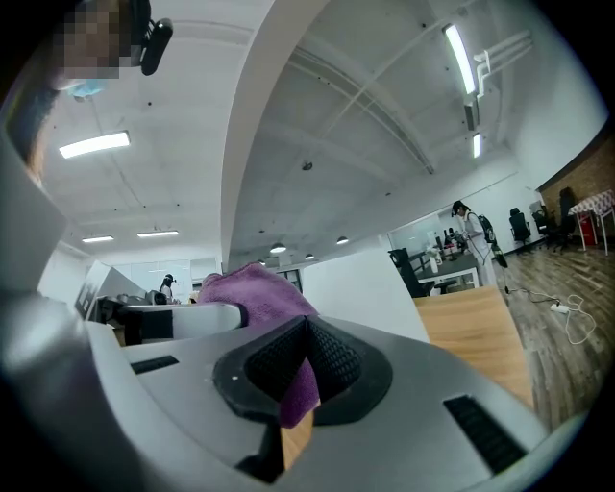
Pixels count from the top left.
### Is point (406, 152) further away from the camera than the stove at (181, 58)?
I don't see a stove.

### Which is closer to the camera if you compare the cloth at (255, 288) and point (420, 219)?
the cloth at (255, 288)

